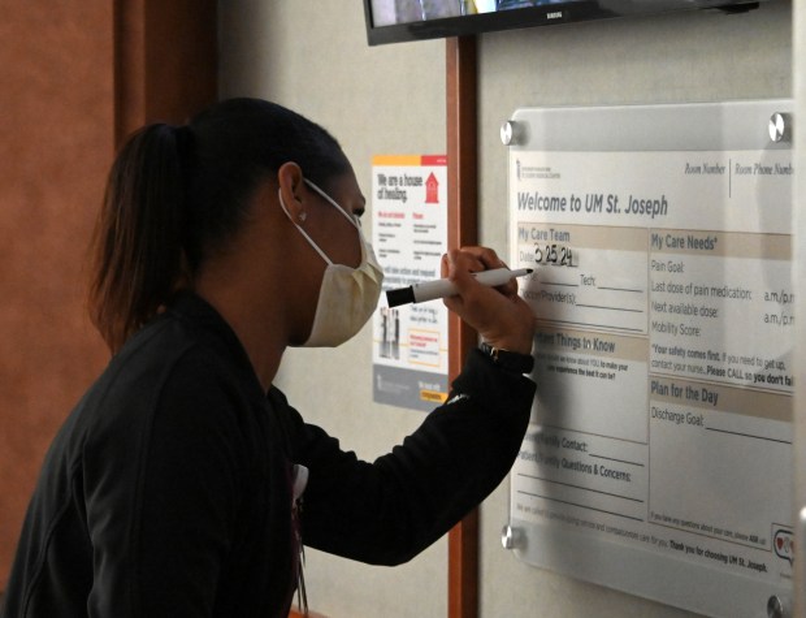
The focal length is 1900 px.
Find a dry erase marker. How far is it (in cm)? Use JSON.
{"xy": [449, 286], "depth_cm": 185.2}
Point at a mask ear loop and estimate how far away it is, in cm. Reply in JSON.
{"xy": [303, 230], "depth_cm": 173.7}
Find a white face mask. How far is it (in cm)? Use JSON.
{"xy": [342, 289], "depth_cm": 176.7}
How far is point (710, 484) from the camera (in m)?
1.75
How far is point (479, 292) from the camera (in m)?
1.84
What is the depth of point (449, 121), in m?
1.97
